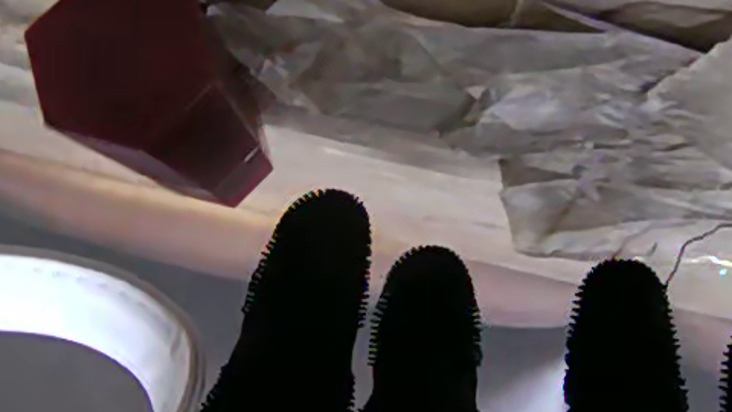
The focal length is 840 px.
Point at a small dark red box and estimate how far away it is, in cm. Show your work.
Position in the image: (148, 86)
Edges: (117, 161), (199, 0)
Size in pixels = √((199 - 117)² + (161 - 0)²) = 181 px
Real size ≈ 2.1 cm
Distance = focal length · real size / size in pixels = 840 · 2.1 / 181 = 9.7 cm
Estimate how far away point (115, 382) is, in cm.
43.6
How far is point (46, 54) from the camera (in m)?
0.10
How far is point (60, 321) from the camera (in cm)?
44.8
